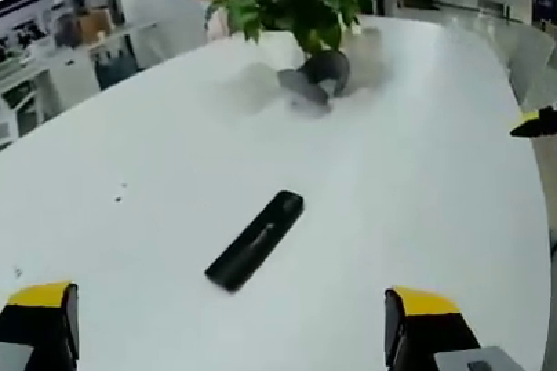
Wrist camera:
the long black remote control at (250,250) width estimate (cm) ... 3.8
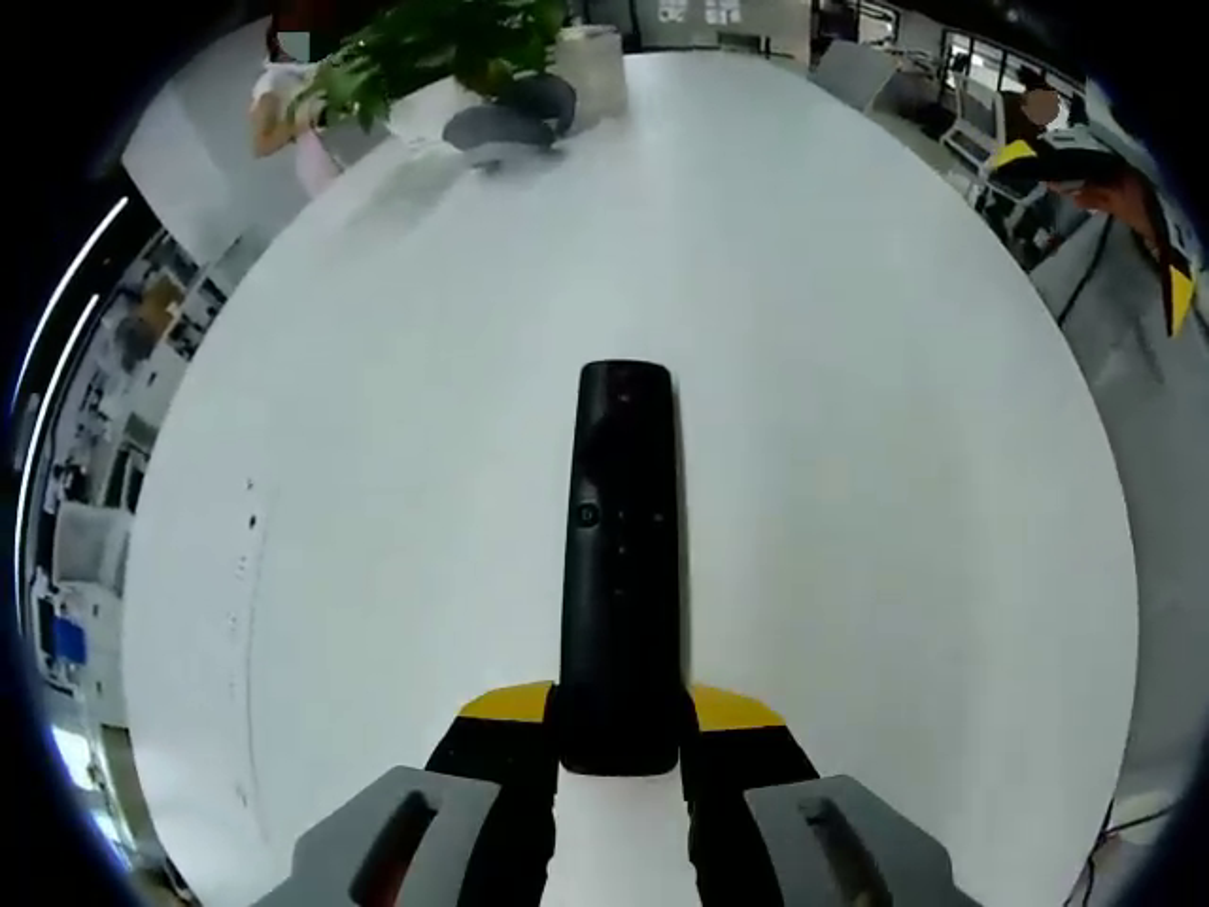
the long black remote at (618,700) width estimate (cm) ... 3.6
